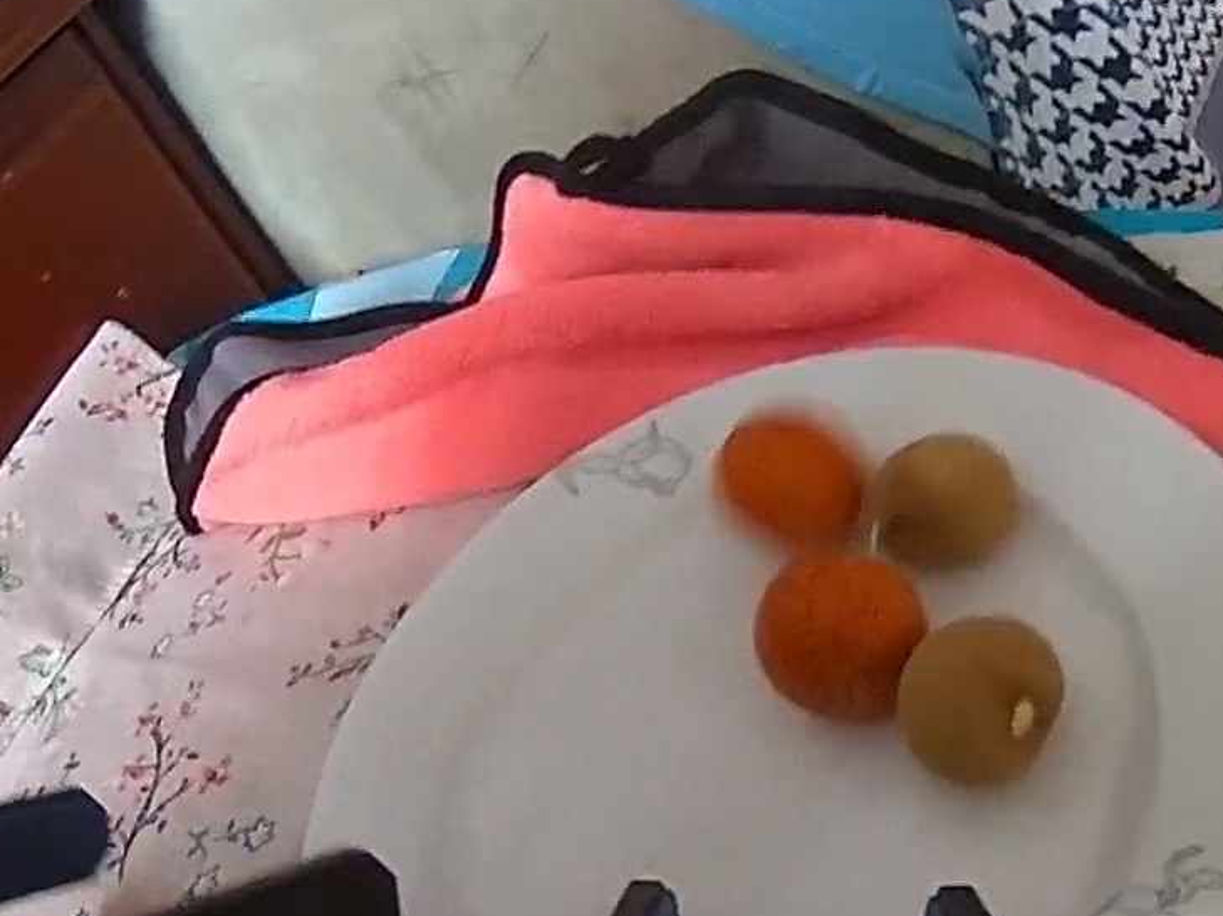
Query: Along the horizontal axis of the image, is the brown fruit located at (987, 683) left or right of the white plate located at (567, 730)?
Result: right
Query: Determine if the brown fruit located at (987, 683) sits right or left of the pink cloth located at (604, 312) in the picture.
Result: right
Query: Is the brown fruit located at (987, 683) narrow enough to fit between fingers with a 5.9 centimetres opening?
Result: yes
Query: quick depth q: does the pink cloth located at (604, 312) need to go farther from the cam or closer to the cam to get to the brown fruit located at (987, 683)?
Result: closer
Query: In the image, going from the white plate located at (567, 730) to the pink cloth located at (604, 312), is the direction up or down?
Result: up
